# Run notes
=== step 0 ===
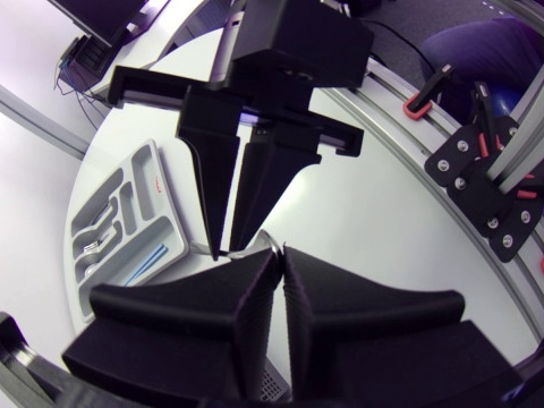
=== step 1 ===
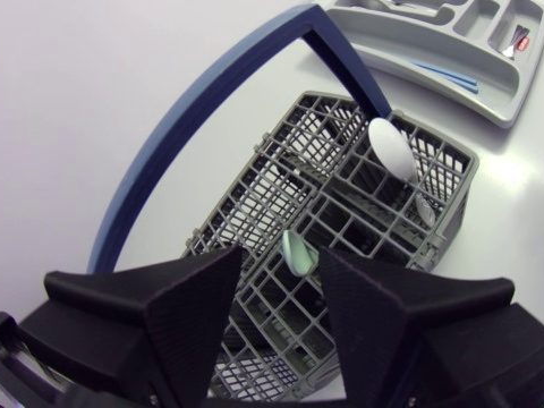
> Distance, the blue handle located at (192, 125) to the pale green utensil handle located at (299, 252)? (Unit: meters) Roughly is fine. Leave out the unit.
0.08
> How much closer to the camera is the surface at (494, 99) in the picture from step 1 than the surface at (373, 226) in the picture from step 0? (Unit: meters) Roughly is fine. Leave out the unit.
0.12
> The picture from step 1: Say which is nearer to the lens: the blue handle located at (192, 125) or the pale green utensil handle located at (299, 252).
blue handle
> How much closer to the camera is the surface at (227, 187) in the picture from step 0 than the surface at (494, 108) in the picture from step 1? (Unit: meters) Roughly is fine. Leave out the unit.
0.05
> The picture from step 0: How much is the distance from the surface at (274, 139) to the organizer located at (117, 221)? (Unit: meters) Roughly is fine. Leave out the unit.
0.46
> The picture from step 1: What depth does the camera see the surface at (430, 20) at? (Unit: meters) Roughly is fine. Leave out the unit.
0.26
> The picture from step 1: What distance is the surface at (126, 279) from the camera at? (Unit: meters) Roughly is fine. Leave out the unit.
0.06
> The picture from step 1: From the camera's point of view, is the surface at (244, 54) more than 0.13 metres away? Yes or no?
No
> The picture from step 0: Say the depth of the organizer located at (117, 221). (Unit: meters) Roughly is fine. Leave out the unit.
0.46
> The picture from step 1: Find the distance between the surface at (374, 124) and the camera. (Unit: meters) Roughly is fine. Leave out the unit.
0.11
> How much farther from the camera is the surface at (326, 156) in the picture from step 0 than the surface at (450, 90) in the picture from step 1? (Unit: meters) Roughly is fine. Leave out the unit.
0.17
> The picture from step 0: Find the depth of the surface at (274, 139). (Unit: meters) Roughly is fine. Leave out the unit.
0.13
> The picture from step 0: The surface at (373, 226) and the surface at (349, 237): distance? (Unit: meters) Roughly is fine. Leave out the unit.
0.03
